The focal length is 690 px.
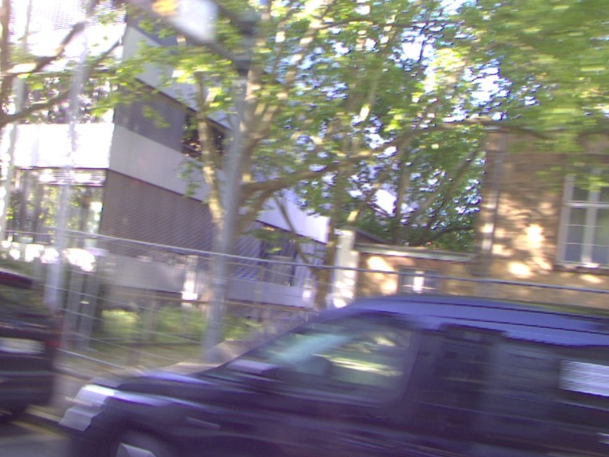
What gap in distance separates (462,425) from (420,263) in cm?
2007

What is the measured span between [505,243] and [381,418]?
1972cm

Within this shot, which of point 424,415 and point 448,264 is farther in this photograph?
point 448,264

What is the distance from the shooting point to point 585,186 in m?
19.8

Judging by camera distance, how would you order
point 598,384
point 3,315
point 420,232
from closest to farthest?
point 598,384, point 3,315, point 420,232

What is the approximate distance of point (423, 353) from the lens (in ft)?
13.1

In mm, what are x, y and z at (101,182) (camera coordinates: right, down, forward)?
(-7892, -1747, 26438)

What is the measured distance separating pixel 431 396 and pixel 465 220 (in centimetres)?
3276

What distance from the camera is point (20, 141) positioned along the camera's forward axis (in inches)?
1113

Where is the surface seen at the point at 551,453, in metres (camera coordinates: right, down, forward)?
(1.27, 1.12, 3.72)

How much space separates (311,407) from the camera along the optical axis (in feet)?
13.2

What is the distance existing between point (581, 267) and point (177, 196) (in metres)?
16.7

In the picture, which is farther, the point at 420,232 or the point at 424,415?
the point at 420,232

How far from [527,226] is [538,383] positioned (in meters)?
19.6

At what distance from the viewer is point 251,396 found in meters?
4.11

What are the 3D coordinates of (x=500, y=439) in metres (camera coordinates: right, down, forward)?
(1.03, 1.08, 3.78)

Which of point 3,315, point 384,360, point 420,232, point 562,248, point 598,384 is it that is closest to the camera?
point 598,384

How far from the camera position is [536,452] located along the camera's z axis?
373 centimetres

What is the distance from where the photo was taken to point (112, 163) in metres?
26.5

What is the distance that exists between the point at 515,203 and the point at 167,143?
14.6m

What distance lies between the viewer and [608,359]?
386cm

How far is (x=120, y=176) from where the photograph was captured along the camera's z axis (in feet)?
88.6

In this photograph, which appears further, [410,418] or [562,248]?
[562,248]
